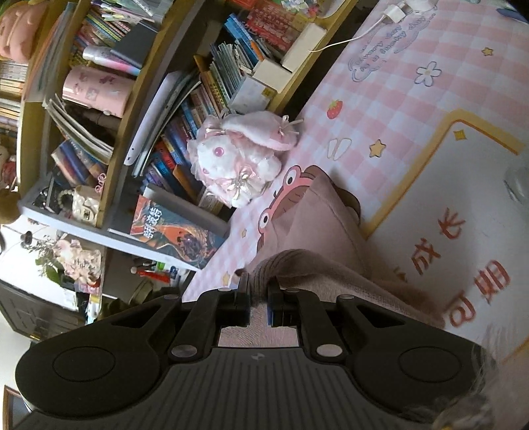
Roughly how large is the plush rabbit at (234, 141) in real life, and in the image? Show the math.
Physical size ~ 17.5 cm
Opposite edges: (204, 120), (278, 174)
Apparent size = sqrt((278 - 204)**2 + (174 - 120)**2) = 92 px
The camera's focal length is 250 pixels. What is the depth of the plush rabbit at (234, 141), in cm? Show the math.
Distance = focal length * physical size / apparent size = 250 * 17.5 / 92 = 47.6 cm
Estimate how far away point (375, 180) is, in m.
0.26
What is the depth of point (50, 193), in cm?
50.0
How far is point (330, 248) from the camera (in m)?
0.26
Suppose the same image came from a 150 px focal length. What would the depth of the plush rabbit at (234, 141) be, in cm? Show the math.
Distance = focal length * physical size / apparent size = 150 * 17.5 / 92 = 28.5 cm
